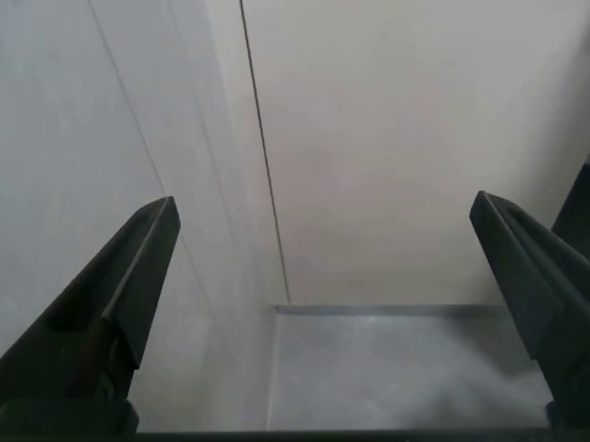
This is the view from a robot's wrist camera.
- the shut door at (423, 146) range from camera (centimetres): 48.7
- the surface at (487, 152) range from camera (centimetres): 48.9
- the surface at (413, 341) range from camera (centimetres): 77.8
